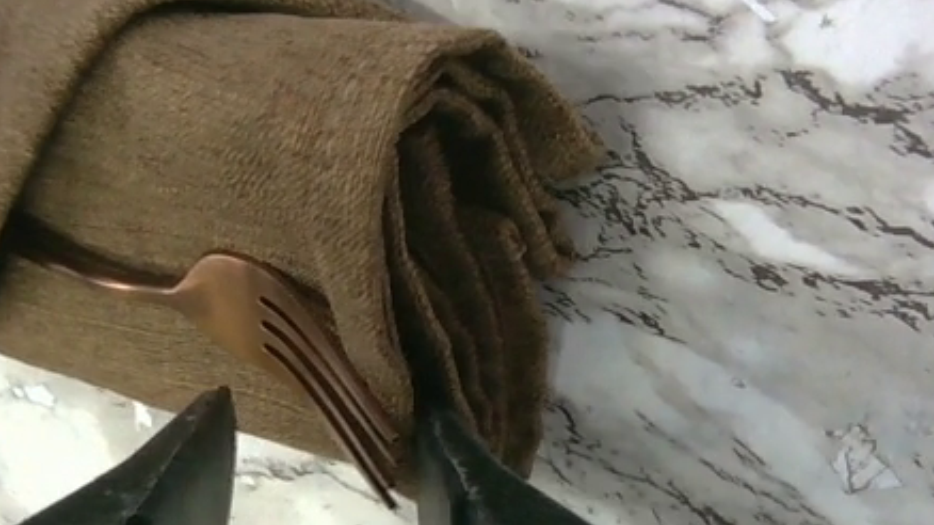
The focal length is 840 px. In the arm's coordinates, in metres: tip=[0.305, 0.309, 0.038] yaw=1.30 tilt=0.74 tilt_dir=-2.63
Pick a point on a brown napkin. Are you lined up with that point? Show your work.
Brown napkin: at (184, 112)
Spot straight below the gripper: (321, 418)
Gap right in the image ≈ -0.017 m
Gap up in the image ≈ 0.053 m
Image right, in the arm's axes = (cos(yaw), sin(yaw)) = (cos(1.30), sin(1.30)) = (0.267, 0.964)
Image up, in the arm's axes = (-sin(yaw), cos(yaw)) = (-0.964, 0.267)
Move = gap right × image right + gap up × image up = -0.017 × (0.267, 0.964) + 0.053 × (-0.964, 0.267) = (-0.056, -0.002) m
Target = tip + move = (0.305, 0.309) + (-0.056, -0.002) = (0.249, 0.307) m
Length of the move = √((-0.056)² + (-0.002)²) = 0.056 m
Lined up (within 0.02 m)? 0.056 ≥ 0.02, so no
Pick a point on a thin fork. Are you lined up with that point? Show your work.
Thin fork: at (242, 301)
Spot straight below the gripper: (321, 418)
Gap right in the image ≈ -0.016 m
Gap up in the image ≈ 0.019 m
Image right, in the arm's axes = (cos(yaw), sin(yaw)) = (cos(1.30), sin(1.30)) = (0.267, 0.964)
Image up, in the arm's axes = (-sin(yaw), cos(yaw)) = (-0.964, 0.267)
Move = gap right × image right + gap up × image up = -0.016 × (0.267, 0.964) + 0.019 × (-0.964, 0.267) = (-0.023, -0.010) m
Target = tip + move = (0.305, 0.309) + (-0.023, -0.010) = (0.282, 0.299) m
Length of the move = √((-0.023)² + (-0.010)²) = 0.025 m
Lined up (within 0.02 m)? 0.025 ≥ 0.02, so no
